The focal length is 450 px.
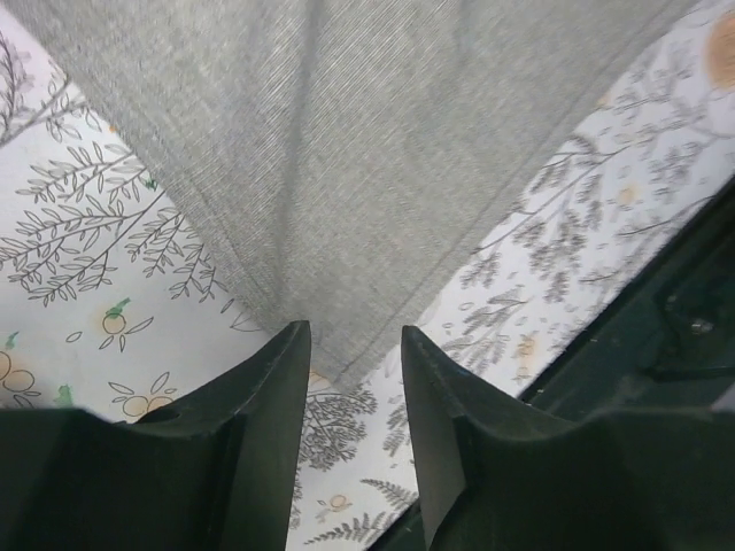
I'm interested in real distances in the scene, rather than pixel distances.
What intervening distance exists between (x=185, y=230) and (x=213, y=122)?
42mm

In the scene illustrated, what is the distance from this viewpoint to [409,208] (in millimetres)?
199

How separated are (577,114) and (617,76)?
0.093ft

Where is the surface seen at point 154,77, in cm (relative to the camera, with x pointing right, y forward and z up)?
(-7.1, 15.5, 7.0)

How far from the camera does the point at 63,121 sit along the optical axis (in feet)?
0.492

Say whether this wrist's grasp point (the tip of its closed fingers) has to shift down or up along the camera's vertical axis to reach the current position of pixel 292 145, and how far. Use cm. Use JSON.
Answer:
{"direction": "up", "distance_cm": 7.1}

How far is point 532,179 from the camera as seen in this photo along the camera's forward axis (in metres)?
0.217

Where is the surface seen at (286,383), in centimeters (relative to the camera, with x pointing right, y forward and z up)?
(-1.7, 10.5, -2.4)

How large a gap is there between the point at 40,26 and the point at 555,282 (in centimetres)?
24.2

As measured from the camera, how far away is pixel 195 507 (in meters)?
0.057

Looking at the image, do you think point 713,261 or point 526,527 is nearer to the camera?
point 526,527

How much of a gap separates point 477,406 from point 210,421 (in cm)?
4.5

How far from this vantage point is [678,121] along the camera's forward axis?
0.237 metres

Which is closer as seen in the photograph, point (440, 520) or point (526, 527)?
point (526, 527)

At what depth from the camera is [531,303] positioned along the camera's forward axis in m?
0.237

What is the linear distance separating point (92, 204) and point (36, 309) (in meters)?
0.044

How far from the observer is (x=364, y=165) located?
0.188 m

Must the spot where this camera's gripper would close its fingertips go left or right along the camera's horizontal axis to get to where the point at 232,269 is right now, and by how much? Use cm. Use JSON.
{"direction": "left", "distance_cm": 4.9}

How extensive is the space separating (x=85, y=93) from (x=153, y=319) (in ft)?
0.274

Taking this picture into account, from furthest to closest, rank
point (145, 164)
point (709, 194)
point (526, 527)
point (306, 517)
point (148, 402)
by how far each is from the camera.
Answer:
1. point (709, 194)
2. point (306, 517)
3. point (148, 402)
4. point (145, 164)
5. point (526, 527)

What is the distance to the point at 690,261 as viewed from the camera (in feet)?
0.875

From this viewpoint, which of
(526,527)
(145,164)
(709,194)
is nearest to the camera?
(526,527)

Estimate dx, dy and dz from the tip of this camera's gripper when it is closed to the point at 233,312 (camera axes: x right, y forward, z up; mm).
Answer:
(-50, 37, 4)

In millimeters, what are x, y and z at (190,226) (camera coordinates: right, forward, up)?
(-64, 172, 20)

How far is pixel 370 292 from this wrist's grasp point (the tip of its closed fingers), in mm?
56

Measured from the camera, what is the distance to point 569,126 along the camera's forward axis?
216 mm

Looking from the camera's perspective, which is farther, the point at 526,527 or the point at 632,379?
the point at 632,379
